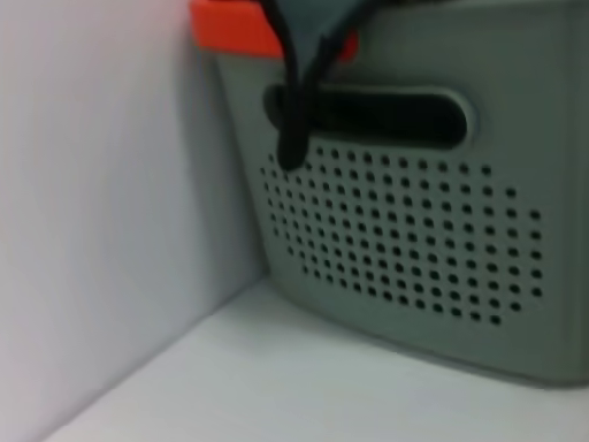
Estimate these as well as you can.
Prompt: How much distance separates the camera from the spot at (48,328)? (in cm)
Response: roughly 38.8 cm

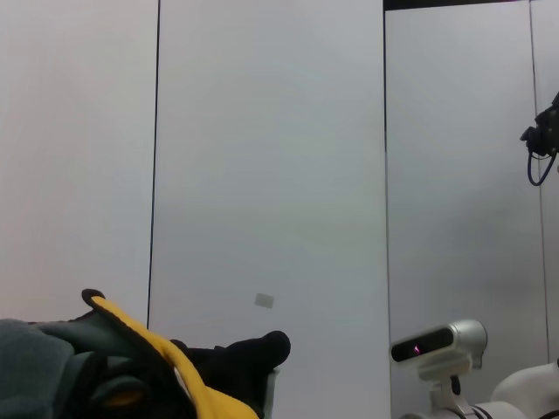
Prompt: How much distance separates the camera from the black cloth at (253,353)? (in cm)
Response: roughly 54.3 cm

